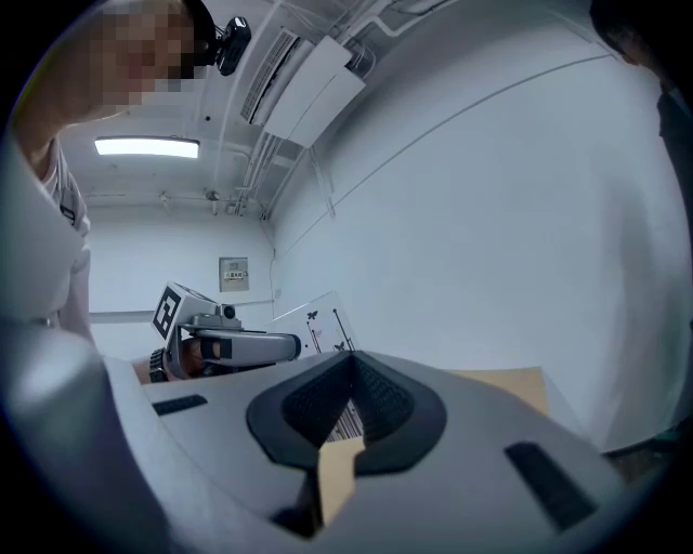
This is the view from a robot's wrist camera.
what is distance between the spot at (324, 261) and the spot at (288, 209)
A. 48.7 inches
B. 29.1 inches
A
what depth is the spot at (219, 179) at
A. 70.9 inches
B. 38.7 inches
A
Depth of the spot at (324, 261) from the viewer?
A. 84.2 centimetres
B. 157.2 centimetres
B
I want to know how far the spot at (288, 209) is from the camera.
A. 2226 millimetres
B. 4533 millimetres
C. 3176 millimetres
A
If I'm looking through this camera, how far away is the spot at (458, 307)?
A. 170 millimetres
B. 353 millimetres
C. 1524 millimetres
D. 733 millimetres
D
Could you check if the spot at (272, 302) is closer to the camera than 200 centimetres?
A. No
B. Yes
A
